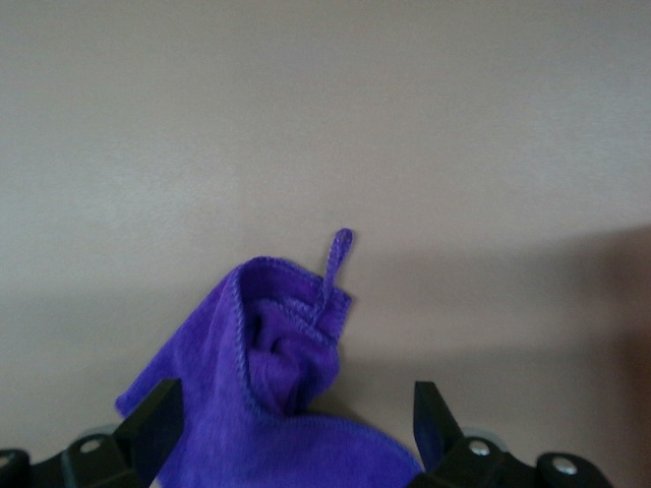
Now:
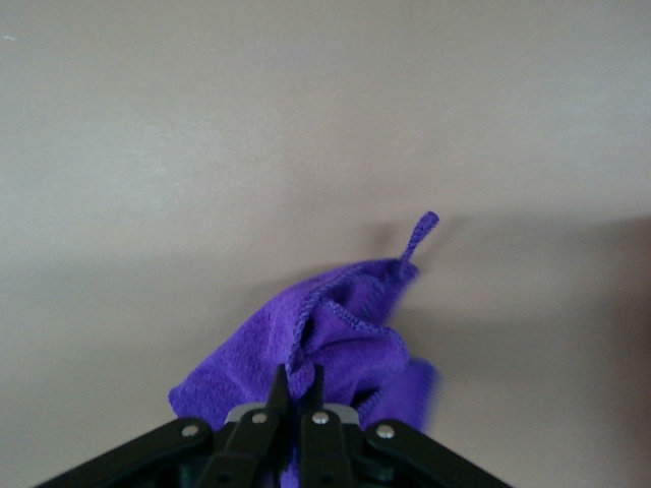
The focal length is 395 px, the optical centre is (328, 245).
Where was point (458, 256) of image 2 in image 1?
[413, 269]
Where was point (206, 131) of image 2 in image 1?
[165, 141]
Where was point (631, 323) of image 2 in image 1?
[591, 341]
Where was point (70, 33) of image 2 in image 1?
[38, 45]
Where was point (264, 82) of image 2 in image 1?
[223, 94]
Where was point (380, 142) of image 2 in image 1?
[335, 154]
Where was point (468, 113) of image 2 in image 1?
[421, 126]
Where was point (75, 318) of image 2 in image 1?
[27, 327]
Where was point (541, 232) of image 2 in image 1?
[497, 245]
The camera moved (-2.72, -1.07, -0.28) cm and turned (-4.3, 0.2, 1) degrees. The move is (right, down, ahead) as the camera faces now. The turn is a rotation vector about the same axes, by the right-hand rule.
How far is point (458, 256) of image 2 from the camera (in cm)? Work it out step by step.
Match in image 1: (413, 269)
Lens distortion: small
Corrected for the turn = (413, 269) rotated by (4.3, -0.2, -1) degrees = (412, 238)
Shift in x = 412 - 458 = -46 px
Pixels from centre = 412 - 328 = 84 px
Depth = (focal length * move right - pixels from centre * move ahead) / shift = (395 * (-2.72) - 84 * (-0.28)) / (-46) = (-1074.4 - (-23.52)) / (-46) = -1050.88 / (-46) = 22.8 cm
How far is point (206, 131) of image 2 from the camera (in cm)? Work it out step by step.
Match in image 1: (165, 141)
Lens distortion: small
Corrected for the turn = (165, 141) rotated by (4.3, -0.2, -1) degrees = (158, 111)
Shift in x = 158 - 206 = -48 px
Pixels from centre = 158 - 328 = -170 px
Depth = (focal length * move right - pixels from centre * move ahead) / shift = (395 * (-2.72) - (-170) * (-0.28)) / (-48) = (-1074.4 - 47.6) / (-48) = -1122 / (-48) = 23.4 cm
